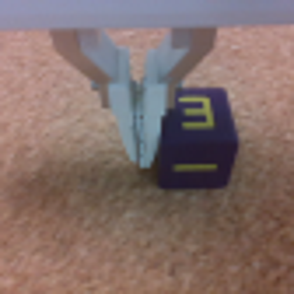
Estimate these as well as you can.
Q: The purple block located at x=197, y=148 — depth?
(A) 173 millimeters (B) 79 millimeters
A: (A)
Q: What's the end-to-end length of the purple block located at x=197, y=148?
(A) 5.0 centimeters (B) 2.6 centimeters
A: (A)
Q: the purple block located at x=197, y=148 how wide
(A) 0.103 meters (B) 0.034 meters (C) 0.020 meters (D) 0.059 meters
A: (B)
